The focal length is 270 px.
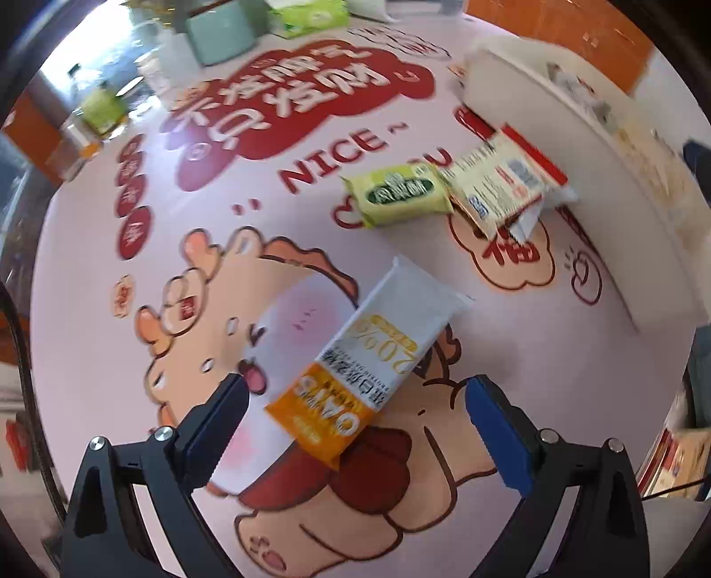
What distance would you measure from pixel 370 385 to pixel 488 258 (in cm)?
11.4

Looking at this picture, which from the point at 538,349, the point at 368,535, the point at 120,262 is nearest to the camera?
the point at 368,535

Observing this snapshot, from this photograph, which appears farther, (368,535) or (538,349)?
(538,349)

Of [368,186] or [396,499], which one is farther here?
[368,186]

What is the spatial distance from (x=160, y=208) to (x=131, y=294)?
0.282ft

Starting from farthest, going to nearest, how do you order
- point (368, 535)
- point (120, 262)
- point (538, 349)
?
point (120, 262) → point (538, 349) → point (368, 535)

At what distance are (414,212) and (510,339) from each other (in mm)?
101

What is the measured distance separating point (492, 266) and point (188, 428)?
186 millimetres

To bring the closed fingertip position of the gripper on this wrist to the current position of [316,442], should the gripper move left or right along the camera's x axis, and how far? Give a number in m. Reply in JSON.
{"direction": "left", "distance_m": 0.019}

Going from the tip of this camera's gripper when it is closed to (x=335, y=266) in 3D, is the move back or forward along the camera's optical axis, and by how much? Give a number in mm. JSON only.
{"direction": "forward", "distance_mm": 41}

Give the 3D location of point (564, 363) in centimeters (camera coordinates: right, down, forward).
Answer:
(14.5, 4.2, 14.3)

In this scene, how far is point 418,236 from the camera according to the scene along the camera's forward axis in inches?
6.87

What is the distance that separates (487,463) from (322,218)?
0.639ft

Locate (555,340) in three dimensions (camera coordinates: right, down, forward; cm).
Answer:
(13.8, 2.7, 14.8)

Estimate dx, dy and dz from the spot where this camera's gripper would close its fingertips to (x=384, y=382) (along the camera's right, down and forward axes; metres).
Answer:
(0.016, 0.005, 0.001)

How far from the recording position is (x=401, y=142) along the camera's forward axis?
0.659 ft

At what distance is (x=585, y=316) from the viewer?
150 millimetres

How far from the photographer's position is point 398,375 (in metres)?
0.132

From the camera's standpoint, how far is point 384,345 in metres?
0.137

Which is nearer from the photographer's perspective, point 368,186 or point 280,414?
point 280,414

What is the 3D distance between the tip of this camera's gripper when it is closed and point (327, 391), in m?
0.017

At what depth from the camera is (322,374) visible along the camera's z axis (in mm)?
136

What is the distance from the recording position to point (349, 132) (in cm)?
20.8

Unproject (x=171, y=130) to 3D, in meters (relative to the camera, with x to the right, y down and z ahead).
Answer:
(-0.237, -0.222, 0.244)

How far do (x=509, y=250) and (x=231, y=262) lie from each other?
7.74 inches

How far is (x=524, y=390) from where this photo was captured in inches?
5.58

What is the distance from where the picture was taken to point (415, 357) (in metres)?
0.134
